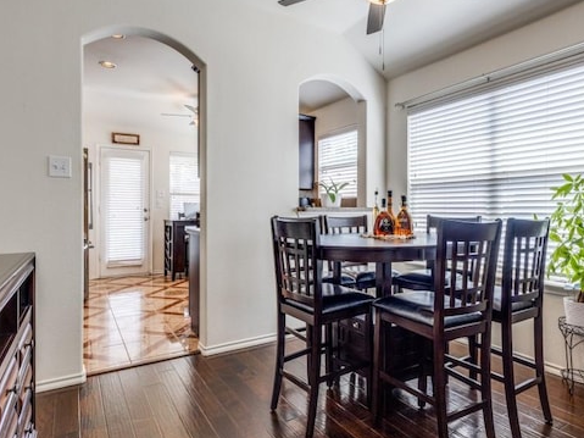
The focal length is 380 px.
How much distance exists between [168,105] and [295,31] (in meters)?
3.22

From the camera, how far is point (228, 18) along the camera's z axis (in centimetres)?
291

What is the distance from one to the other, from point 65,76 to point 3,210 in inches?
34.3

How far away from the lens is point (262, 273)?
310 cm

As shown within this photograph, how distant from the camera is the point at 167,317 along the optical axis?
3.78m

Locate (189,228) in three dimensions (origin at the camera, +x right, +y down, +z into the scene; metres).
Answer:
(-0.90, 0.08, 3.42)

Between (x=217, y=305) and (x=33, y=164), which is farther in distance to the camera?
(x=217, y=305)

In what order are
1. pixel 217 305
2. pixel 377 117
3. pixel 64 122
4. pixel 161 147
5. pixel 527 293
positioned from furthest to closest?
pixel 161 147 → pixel 377 117 → pixel 217 305 → pixel 64 122 → pixel 527 293

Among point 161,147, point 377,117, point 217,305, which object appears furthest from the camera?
point 161,147

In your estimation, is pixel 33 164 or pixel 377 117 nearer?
pixel 33 164

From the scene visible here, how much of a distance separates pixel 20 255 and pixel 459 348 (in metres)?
2.87

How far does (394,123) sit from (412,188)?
696mm

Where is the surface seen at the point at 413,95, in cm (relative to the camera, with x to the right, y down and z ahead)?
(117, -118, 364)

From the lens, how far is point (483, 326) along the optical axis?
1.76m

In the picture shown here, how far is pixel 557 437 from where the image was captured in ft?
5.98

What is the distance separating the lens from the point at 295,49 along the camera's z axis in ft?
10.7

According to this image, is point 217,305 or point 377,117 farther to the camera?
point 377,117

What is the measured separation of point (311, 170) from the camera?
5.35m

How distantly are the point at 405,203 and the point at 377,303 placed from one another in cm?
83

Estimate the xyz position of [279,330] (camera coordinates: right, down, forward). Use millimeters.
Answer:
(-65, 600, 2102)

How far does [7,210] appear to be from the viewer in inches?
87.6

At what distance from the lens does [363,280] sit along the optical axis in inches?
106

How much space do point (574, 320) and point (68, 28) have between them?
11.6 feet
